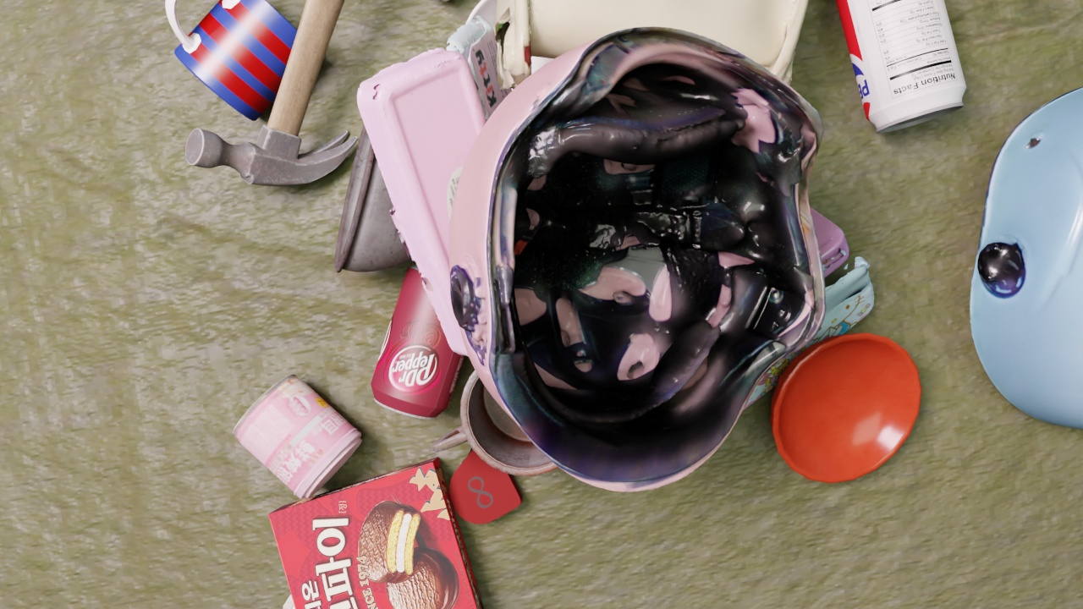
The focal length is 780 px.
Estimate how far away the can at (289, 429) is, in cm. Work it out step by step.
Endpoints: (256, 400), (335, 473)
Actual span ≈ 8.5 cm
Span in pixels = √((335 − 256)² + (473 − 400)²) = 108 px
Depth = focal length × actual span ÷ span in pixels = 780 × 8.5 ÷ 108 = 61.4 cm
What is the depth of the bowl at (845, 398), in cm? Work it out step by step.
Endpoints: (771, 407), (920, 407)
Actual span ≈ 11.5 cm
Span in pixels = 920 − 771 = 149 px
Depth = focal length × actual span ÷ span in pixels = 780 × 11.5 ÷ 149 = 60.2 cm
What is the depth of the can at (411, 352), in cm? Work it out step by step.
Endpoints: (418, 272), (377, 402)
Actual span ≈ 10.7 cm
Span in pixels = √((418 − 377)² + (402 − 272)²) = 136 px
Depth = focal length × actual span ÷ span in pixels = 780 × 10.7 ÷ 136 = 61.4 cm
